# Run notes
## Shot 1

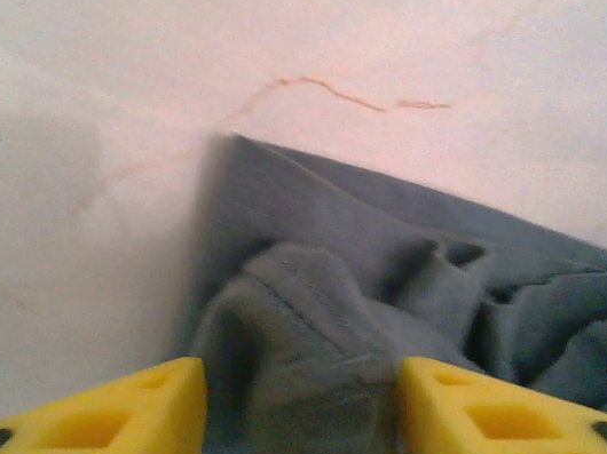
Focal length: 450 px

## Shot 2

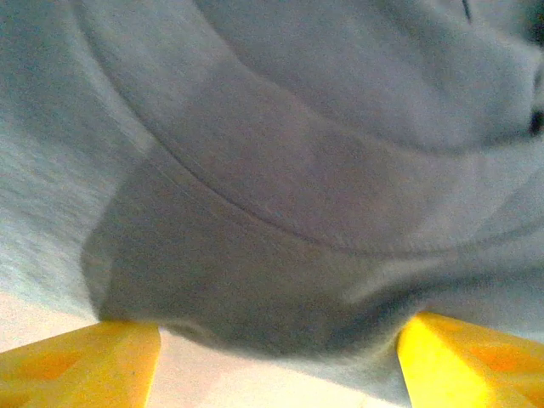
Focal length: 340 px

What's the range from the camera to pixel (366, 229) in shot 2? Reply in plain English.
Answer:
The z-distance from the camera to pixel (366, 229) in shot 2 is 98 millimeters.
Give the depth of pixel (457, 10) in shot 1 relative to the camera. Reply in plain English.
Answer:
The image puts pixel (457, 10) in shot 1 at a depth of 158 millimeters.
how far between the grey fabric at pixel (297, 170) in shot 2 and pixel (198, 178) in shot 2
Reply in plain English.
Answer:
A straight line from the grey fabric at pixel (297, 170) in shot 2 to pixel (198, 178) in shot 2 would be 28 millimeters long.
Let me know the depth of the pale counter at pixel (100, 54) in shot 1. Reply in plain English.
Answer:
The distance from the camera to the pale counter at pixel (100, 54) in shot 1 is 102 millimeters.
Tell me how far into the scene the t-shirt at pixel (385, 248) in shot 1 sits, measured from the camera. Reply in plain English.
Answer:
The scene depth at the t-shirt at pixel (385, 248) in shot 1 is 142 millimeters.
